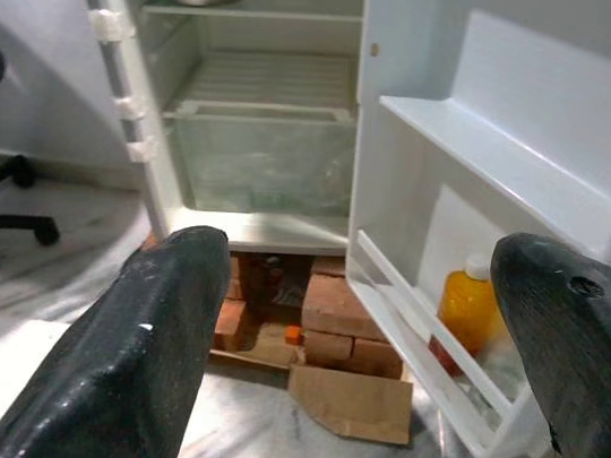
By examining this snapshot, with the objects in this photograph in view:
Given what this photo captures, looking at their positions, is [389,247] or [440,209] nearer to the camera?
[440,209]

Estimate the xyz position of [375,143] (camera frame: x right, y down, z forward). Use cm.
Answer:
(8.1, -10.0, 53.1)

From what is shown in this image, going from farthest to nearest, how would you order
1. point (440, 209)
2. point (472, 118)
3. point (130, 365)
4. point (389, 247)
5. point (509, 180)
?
point (389, 247), point (440, 209), point (472, 118), point (509, 180), point (130, 365)

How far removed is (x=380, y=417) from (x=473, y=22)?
2.169ft

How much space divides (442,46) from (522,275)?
430mm

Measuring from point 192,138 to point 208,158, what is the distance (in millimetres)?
48

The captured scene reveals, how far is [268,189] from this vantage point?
87.1cm

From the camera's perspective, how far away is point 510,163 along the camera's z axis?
0.39 metres

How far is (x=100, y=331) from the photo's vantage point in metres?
0.06

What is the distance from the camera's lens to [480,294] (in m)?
0.47

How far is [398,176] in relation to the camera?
55.4 centimetres

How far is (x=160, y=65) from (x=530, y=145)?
0.59 meters

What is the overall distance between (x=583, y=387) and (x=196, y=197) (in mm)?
863

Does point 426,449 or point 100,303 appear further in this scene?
point 426,449

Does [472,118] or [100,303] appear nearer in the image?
[100,303]

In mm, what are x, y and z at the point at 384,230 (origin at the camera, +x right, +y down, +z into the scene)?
(106, 2, 616)

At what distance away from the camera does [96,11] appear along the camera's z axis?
58.6 cm

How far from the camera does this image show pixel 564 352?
0.234 feet

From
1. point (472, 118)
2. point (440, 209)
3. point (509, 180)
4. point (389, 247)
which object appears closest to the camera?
point (509, 180)

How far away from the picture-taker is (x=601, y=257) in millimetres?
305

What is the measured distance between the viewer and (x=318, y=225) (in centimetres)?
88.2

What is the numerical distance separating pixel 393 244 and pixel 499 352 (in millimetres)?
208

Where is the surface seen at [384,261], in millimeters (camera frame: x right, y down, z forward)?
(102, 43, 593)
